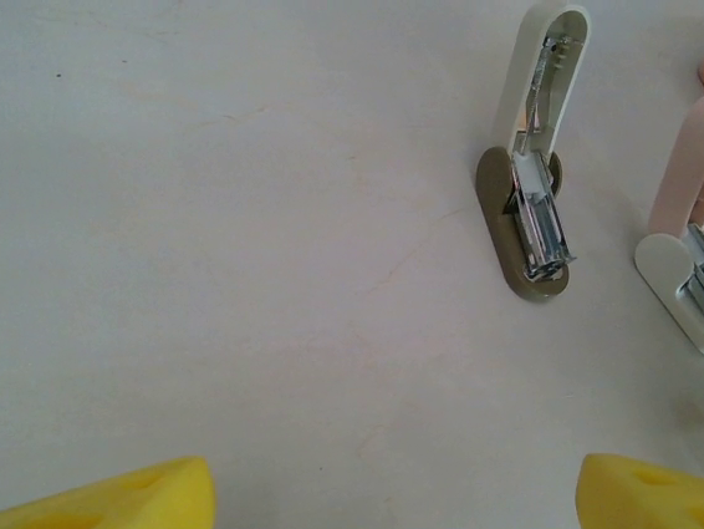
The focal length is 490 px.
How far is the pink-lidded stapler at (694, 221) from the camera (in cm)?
21.4
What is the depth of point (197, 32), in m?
0.208
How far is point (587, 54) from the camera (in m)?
0.287
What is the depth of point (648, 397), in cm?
20.2
